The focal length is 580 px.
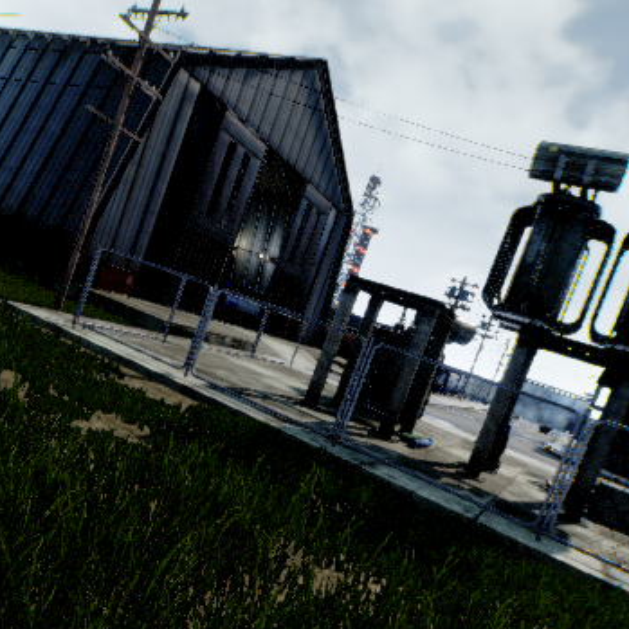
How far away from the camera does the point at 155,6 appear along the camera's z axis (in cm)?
1666

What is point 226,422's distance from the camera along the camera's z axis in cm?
942

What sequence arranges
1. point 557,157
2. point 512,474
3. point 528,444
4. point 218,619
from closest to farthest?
1. point 218,619
2. point 557,157
3. point 512,474
4. point 528,444

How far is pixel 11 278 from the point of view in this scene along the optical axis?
20542 mm

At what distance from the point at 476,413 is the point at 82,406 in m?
48.5

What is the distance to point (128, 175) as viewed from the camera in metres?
25.3

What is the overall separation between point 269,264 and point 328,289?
6318 millimetres

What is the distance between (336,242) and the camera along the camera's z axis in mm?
45980

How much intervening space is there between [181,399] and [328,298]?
36970 mm

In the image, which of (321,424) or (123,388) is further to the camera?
(321,424)

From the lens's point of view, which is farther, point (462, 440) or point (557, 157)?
point (462, 440)

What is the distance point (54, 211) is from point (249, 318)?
2364 cm

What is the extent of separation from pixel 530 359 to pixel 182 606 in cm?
1360

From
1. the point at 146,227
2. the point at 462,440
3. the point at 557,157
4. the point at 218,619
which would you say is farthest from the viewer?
the point at 146,227

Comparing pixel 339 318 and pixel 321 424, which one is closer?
pixel 321 424

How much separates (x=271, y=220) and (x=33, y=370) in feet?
139

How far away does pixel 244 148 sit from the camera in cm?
3186

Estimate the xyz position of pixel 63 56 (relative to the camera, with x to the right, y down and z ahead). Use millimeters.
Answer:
(-12383, -12585, 28254)

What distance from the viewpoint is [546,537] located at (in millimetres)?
9917

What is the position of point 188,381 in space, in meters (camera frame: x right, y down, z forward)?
(-2.79, 1.48, 12.36)

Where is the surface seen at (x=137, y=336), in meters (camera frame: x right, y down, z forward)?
(-5.42, 0.68, 17.14)

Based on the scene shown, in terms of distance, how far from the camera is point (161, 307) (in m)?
27.8

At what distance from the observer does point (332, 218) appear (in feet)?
145
